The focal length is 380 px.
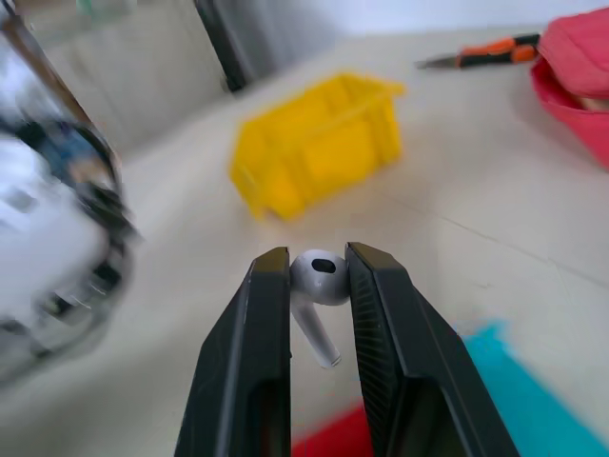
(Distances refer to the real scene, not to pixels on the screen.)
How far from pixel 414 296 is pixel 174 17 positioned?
3.368ft

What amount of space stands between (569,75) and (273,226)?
0.974 feet

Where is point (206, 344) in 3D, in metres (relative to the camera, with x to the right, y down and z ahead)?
(-0.016, 0.020, 0.065)

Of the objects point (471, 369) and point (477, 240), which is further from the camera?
point (477, 240)

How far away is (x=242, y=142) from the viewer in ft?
1.40

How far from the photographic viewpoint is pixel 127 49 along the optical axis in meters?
0.88

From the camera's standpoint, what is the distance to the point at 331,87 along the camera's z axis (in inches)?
17.74

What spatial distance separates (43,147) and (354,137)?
0.25 m

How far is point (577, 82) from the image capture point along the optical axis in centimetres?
29.9

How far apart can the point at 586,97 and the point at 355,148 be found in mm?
192

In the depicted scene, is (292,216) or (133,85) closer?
(292,216)

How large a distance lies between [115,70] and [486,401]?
1.03m

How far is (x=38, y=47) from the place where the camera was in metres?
0.85

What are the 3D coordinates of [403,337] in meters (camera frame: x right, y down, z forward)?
(0.017, 0.018, 0.062)

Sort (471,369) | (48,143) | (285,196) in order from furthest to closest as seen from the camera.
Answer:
(285,196), (48,143), (471,369)

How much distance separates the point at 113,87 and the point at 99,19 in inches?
5.69

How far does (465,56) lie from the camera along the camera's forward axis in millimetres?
507

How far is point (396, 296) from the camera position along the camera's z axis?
2.70 inches

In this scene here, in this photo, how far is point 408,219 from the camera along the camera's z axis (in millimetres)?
333

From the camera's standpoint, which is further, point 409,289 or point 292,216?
point 292,216

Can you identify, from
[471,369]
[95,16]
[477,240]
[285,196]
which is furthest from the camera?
[95,16]

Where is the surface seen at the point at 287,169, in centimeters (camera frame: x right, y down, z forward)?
(-1.0, -5.3, 35.2)

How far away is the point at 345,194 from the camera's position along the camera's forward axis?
1.308 ft
